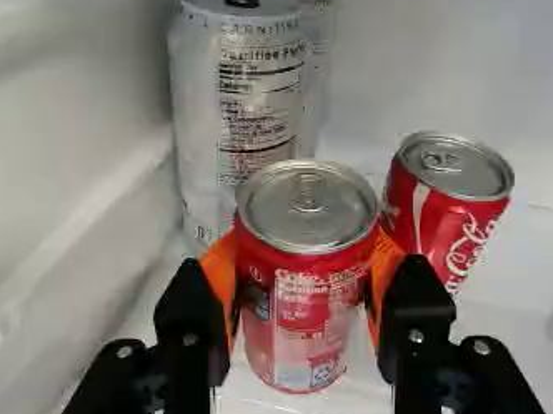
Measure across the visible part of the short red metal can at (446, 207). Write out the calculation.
Physical span ≈ 5.4 cm
Opposite edges: (388, 174), (492, 234)
Span in pixels = √((492 - 388)² + (234 - 174)²) = 120 px
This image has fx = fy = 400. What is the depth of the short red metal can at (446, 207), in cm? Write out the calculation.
Distance = focal length · physical span / span in pixels = 400 · 5.4 / 120 = 18.0 cm
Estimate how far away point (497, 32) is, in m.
0.290
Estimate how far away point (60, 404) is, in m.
0.180
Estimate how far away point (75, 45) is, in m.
0.144
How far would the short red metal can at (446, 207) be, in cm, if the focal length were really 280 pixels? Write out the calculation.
Distance = focal length · physical span / span in pixels = 280 · 5.4 / 120 = 12.6 cm
